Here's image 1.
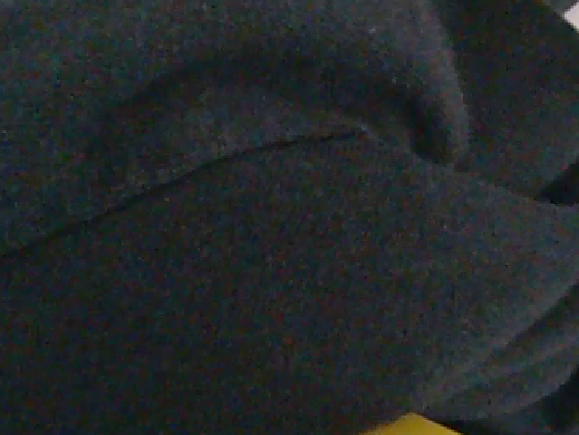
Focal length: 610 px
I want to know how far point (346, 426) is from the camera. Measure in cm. About 6.4 cm from the camera.
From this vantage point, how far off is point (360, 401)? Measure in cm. Its depth is about 6.4 cm.
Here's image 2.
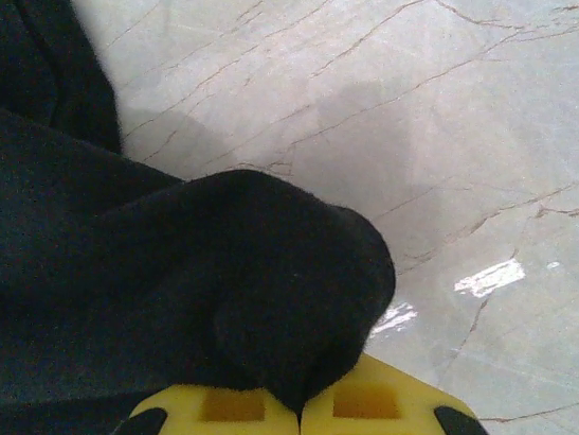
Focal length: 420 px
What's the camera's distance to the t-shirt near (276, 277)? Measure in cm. It's roughly 8.0 cm from the lens.
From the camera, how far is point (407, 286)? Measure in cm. The depth is 13.3 cm.
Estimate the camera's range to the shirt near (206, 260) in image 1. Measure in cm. The depth is 6.3 cm.
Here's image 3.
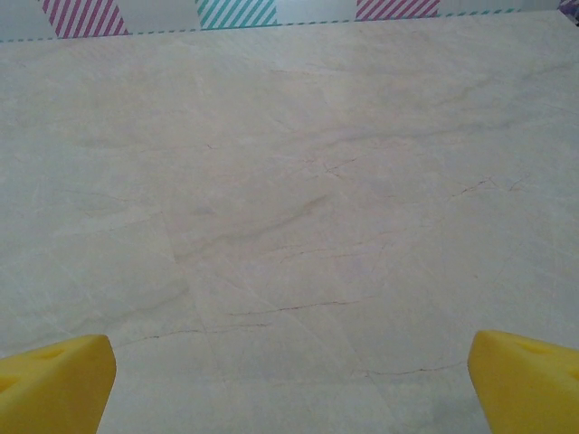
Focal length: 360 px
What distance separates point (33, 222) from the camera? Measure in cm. 21.9 cm, roughly.
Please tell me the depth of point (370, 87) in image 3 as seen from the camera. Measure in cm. About 28.8 cm from the camera.
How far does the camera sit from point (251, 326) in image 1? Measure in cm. 6.3 cm from the camera.
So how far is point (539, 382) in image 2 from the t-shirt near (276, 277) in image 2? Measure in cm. 10.7 cm or so.
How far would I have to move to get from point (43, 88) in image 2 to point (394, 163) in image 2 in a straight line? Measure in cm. I get 11.4 cm.
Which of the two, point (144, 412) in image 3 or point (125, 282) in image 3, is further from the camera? Point (125, 282) in image 3, by depth.
